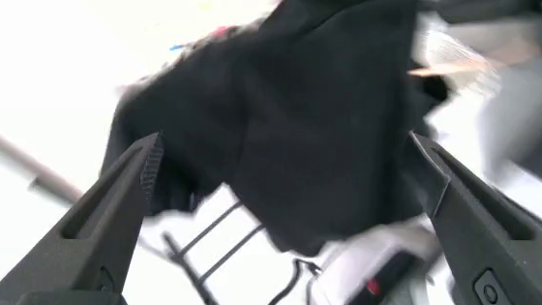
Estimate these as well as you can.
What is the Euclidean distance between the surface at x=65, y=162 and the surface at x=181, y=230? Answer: Straight line: 511 millimeters.
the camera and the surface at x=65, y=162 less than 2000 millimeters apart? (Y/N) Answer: Y.
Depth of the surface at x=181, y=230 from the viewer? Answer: Looks like 1298 millimeters.
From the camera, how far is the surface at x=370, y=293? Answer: I'd estimate 858 millimeters.
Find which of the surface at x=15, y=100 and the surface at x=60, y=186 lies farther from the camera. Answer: The surface at x=60, y=186 is the farther one.
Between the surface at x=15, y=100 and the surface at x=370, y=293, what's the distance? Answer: ~1123 millimeters
